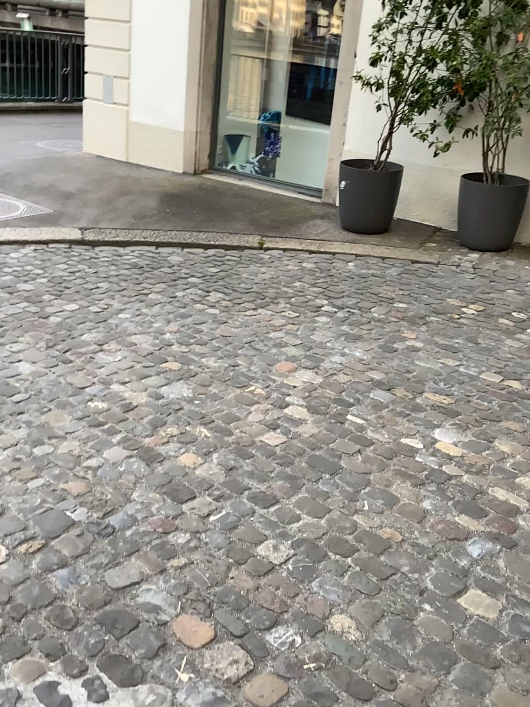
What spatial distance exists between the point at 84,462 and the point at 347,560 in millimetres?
1037

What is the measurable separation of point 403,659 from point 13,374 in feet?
7.31

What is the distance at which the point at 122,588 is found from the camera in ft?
6.98

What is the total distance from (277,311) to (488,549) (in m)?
2.28

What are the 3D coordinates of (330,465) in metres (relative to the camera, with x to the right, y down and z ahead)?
(0.24, 0.42, 2.80)

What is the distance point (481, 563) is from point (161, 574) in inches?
38.4

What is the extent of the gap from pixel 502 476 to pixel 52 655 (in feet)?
5.58

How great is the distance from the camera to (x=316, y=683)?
6.03 feet

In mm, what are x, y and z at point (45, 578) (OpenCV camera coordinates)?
(-626, 642, 2159)

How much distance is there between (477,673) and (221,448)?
50.8 inches

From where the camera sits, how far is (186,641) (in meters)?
1.95

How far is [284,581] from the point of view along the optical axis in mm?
2189

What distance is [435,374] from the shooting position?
3.65 metres

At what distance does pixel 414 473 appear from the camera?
2.78m

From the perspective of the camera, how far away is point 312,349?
3.85 meters

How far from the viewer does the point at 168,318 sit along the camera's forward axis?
13.7ft

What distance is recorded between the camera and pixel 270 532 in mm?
2404

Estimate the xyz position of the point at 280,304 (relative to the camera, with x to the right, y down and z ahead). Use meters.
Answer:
(0.10, -0.29, 4.49)
